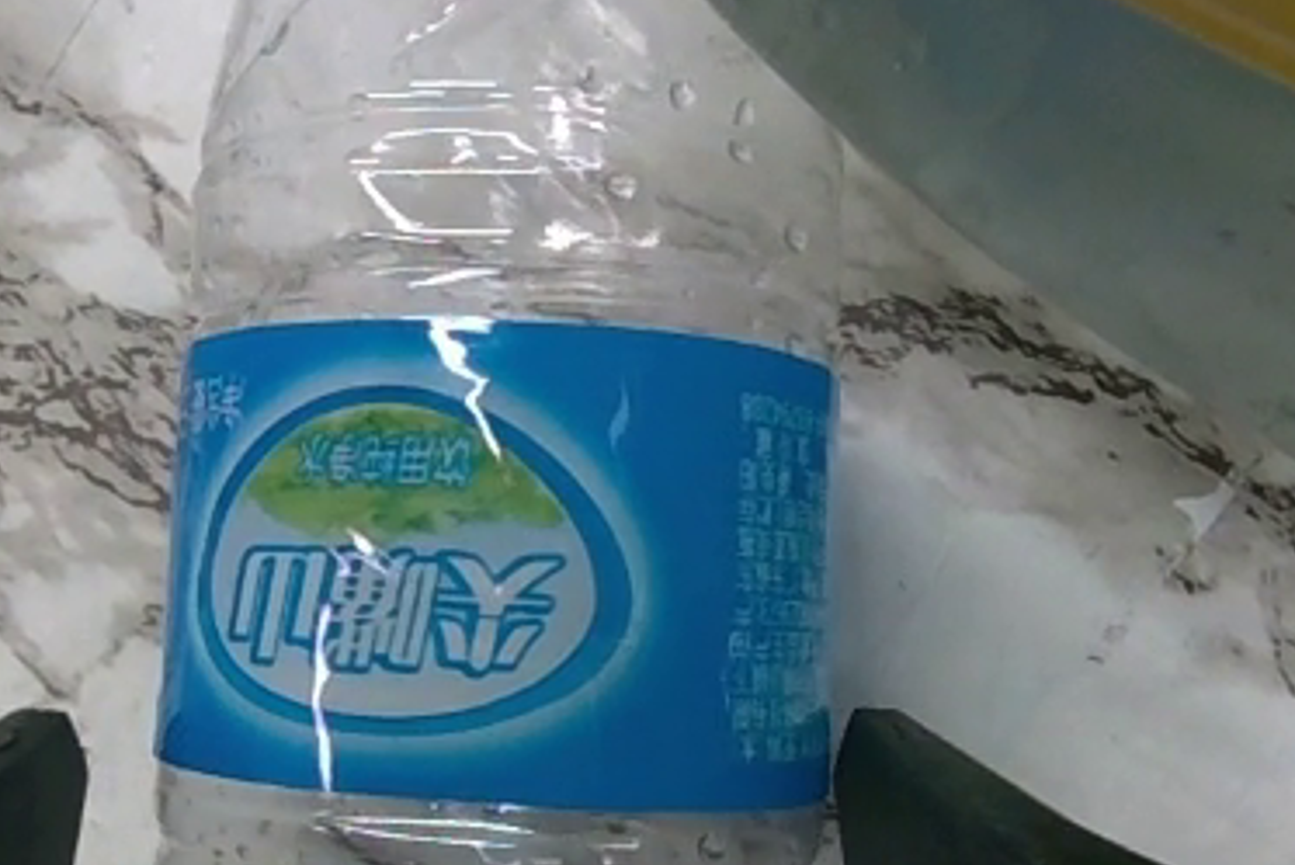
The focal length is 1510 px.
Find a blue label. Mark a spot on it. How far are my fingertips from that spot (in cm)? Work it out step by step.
Where the fingertips would meet: pixel (449, 738), depth: about 14.9 cm
Blue label: pixel (501, 505), depth: about 11.8 cm
Forward = object depth - fingertip depth = 11.8 - 14.9 = -3.1 cm
Right of the fingertips: about 0.6 cm
Down from the fingertips: about -2.2 cm
Total distance = sqrt(forward^2 + right^2 + down^2) = sqrt((-3.1)^2 + 0.6^2 + (-2.2)^2) = 3.8 cm
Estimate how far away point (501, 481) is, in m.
0.118
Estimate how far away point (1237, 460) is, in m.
0.164
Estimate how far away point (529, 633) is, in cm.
11.7
